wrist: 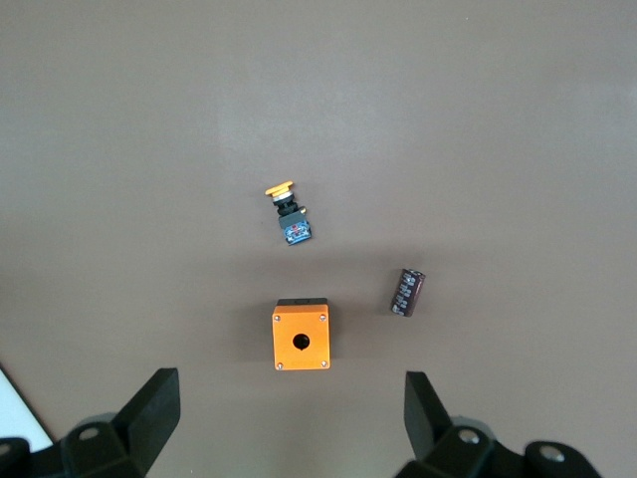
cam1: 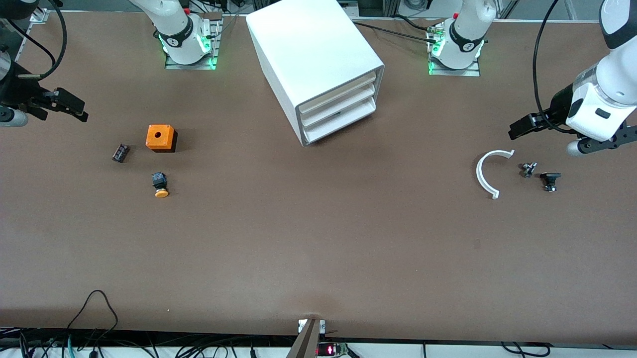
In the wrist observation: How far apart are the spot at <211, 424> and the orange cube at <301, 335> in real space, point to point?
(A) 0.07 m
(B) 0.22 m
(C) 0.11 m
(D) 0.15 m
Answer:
B
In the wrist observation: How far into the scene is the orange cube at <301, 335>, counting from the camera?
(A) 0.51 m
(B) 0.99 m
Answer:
A
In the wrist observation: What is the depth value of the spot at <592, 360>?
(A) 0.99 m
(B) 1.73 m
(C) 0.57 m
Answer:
C
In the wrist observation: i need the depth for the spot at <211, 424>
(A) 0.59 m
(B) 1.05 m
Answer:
A
